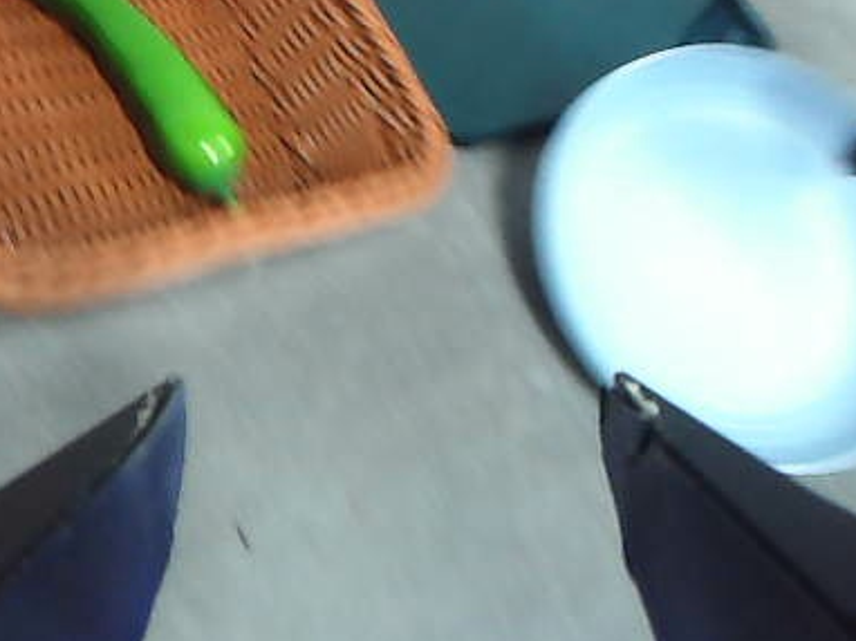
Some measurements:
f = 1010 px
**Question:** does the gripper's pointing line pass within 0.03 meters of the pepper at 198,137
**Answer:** No

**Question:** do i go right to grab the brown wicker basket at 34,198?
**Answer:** No

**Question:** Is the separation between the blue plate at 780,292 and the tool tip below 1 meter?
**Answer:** Yes

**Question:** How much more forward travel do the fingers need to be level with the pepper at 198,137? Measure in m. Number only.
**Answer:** 0.249

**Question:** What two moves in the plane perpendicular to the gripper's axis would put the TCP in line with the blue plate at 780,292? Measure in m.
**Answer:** 0.193 to the right and 0.150 down

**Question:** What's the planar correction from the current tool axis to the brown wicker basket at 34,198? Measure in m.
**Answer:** 0.132 to the left and 0.056 down

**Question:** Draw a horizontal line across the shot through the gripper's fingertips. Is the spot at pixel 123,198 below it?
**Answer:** No

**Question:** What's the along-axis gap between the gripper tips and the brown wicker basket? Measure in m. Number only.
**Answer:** 0.235

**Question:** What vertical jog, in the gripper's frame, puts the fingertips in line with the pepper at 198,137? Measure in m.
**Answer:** 0.037 down

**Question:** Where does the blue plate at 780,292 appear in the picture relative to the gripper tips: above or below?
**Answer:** Above

